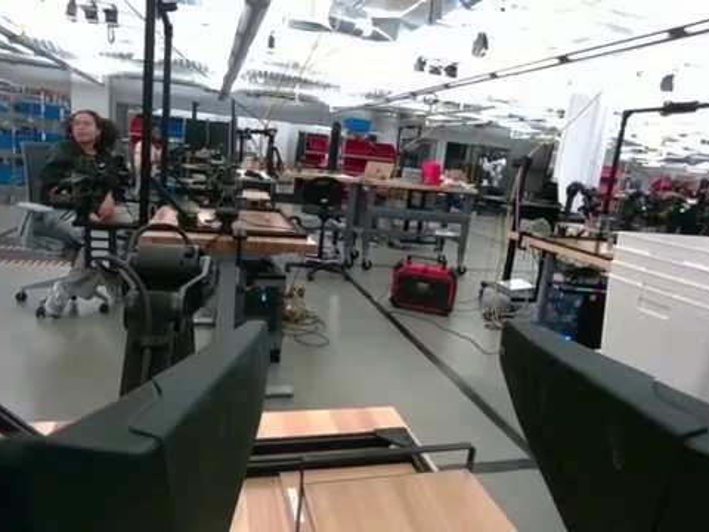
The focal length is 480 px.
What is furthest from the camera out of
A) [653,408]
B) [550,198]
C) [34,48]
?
[34,48]

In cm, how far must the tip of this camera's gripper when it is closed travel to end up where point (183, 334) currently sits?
40.4

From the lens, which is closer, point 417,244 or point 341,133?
point 341,133

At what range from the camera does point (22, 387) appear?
2.367 m

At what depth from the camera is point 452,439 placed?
2368 millimetres

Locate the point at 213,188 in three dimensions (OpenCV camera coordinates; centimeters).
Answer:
(-87.4, -48.1, 294.0)

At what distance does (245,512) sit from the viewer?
0.669 metres

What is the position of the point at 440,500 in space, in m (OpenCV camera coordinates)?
(0.091, 0.248, 0.511)

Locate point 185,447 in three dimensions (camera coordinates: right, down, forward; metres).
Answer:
(-0.022, 0.024, 0.063)

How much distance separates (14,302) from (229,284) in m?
2.170

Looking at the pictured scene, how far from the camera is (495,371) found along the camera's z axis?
317.7cm

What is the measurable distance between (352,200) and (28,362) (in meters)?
3.393

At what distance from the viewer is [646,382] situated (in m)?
0.074

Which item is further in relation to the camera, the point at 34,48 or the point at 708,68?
the point at 34,48

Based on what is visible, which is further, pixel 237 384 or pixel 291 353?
pixel 291 353

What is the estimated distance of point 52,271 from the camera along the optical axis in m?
4.219

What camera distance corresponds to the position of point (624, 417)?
6.8 cm

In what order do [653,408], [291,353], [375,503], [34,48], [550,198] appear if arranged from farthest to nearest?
[34,48] → [550,198] → [291,353] → [375,503] → [653,408]

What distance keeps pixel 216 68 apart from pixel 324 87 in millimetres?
1223

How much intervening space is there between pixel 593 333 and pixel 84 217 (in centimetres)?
325.6

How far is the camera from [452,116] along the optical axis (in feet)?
18.500

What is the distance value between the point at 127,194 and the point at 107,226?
54.8 cm

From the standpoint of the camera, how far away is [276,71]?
546.9cm

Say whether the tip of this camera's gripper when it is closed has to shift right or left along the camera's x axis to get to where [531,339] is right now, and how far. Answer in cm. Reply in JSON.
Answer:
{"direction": "right", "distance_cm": 2.7}

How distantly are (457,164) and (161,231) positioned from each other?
4148 mm

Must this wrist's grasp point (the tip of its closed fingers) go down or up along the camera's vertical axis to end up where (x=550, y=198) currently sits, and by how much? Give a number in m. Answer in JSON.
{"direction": "up", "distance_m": 0.559}

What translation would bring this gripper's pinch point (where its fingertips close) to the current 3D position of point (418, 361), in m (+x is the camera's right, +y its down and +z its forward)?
(0.424, 0.624, 3.155)
